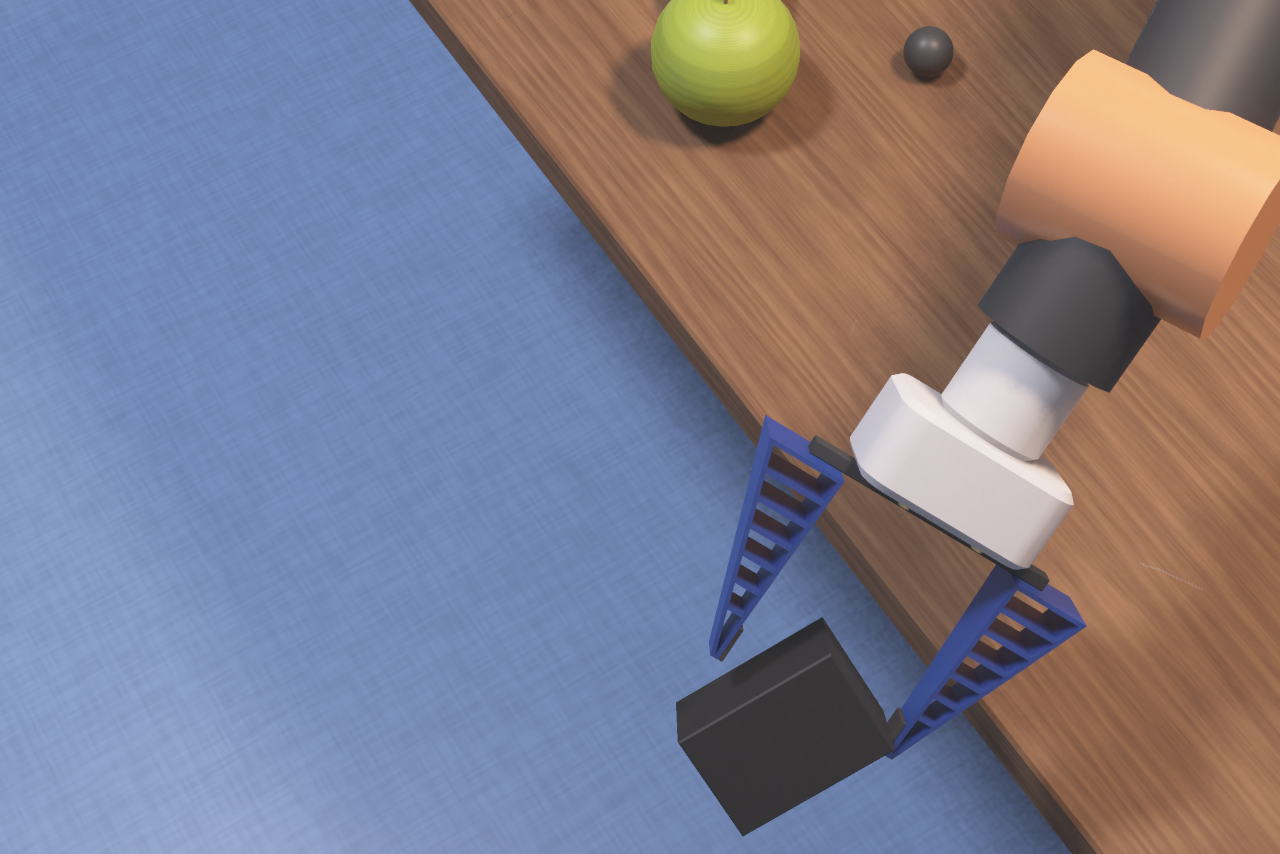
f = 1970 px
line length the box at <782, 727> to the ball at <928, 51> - 446 millimetres.
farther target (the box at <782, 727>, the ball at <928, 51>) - The ball.
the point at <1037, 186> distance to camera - 728 millimetres.
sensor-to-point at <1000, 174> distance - 1060 millimetres.
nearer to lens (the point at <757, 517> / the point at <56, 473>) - The point at <757, 517>.
